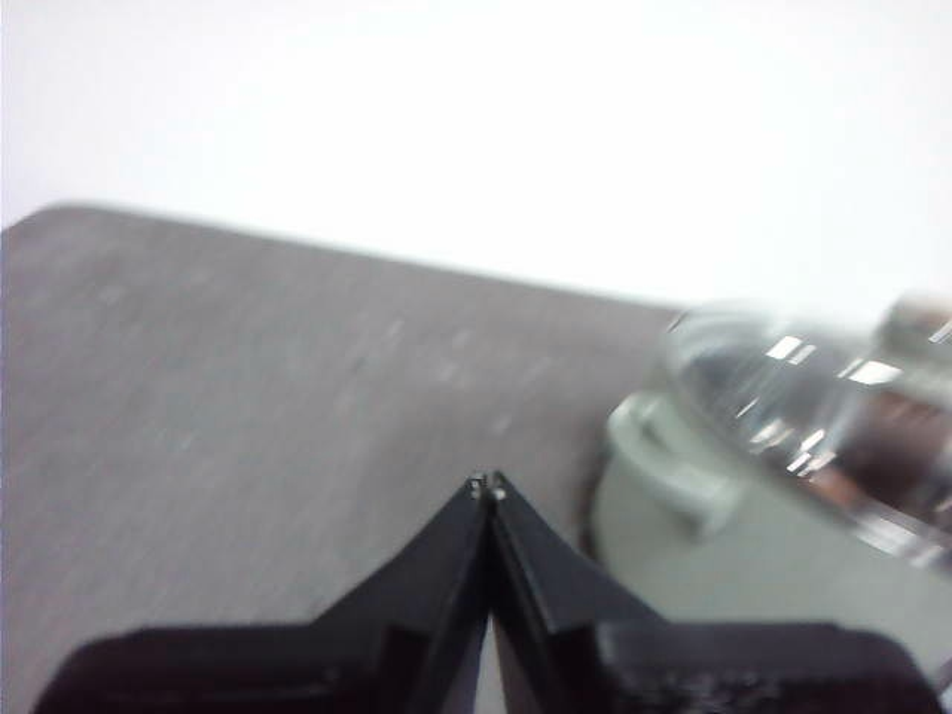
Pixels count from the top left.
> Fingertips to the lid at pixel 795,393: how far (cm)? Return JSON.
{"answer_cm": 36}
